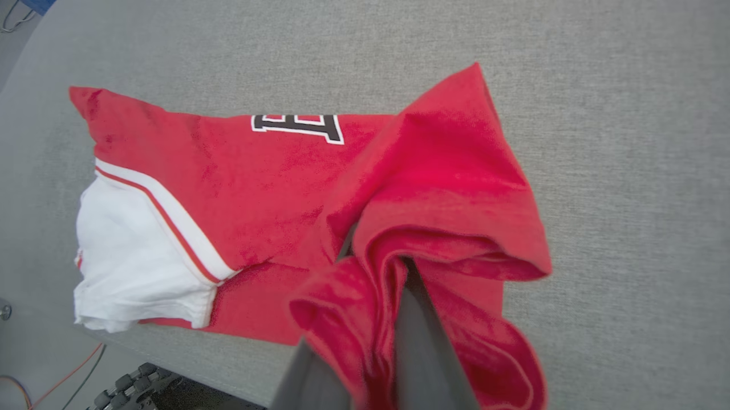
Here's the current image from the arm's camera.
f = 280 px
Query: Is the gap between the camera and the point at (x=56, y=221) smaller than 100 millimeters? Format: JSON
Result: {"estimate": false}
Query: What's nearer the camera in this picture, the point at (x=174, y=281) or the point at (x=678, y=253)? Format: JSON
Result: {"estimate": "point at (x=678, y=253)"}
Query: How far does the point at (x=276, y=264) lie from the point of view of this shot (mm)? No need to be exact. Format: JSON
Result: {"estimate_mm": 176}
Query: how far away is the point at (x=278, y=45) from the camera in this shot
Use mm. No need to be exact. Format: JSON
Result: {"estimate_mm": 206}
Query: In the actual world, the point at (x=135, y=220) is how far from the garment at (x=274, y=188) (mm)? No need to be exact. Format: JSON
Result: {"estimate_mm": 92}
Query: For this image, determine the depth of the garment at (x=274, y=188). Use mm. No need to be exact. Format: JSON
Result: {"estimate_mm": 176}
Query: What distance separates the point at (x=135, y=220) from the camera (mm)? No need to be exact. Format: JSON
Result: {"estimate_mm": 177}
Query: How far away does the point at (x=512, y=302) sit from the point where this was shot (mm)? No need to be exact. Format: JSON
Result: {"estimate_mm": 142}
